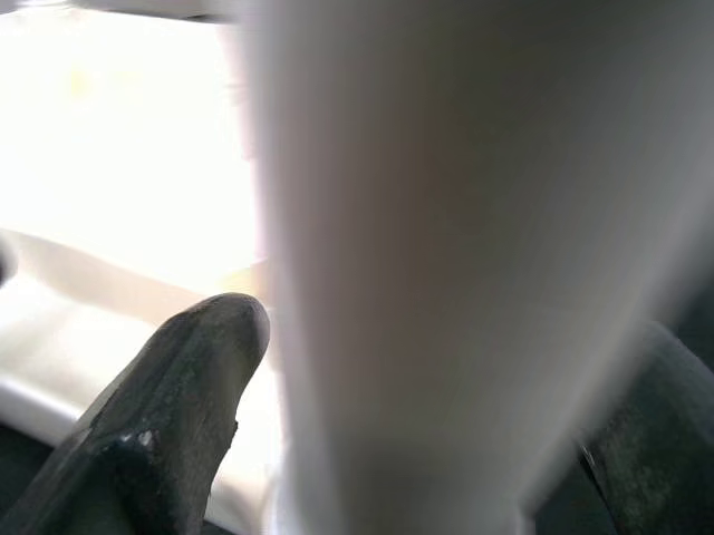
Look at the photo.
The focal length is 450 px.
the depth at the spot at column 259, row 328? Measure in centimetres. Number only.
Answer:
9.5
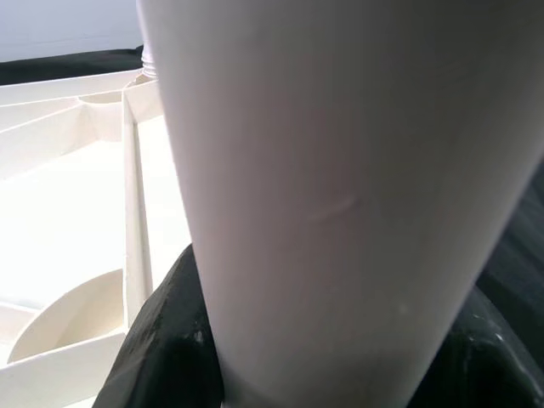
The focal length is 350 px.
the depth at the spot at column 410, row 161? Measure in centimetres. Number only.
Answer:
4.3
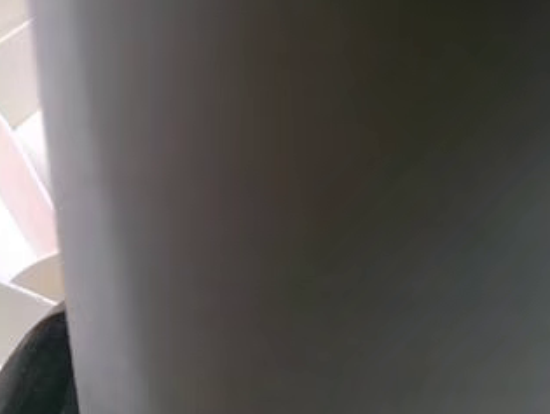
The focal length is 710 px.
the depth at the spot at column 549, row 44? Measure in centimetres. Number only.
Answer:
4.3
